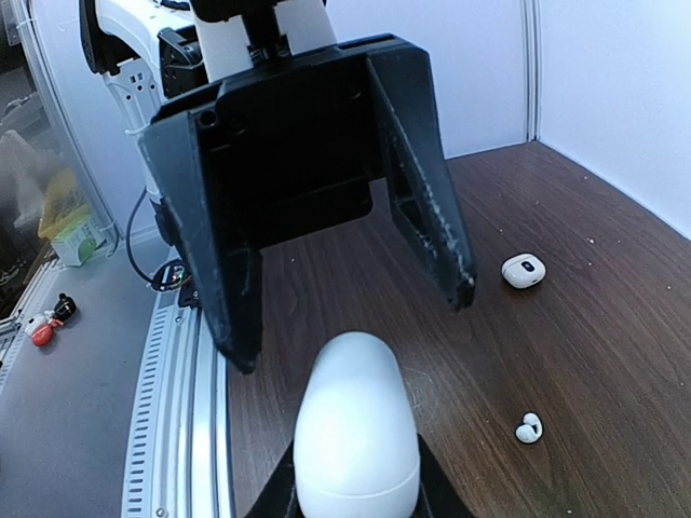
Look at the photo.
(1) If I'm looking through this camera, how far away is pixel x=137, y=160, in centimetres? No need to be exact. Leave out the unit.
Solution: 64
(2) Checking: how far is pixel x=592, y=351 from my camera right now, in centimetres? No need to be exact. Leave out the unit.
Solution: 33
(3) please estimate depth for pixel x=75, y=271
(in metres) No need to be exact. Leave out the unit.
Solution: 0.66
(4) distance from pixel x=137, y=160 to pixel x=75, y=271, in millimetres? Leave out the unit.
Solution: 295
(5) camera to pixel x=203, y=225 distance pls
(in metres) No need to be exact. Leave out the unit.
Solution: 0.08
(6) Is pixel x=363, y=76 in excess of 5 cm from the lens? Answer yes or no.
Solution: yes
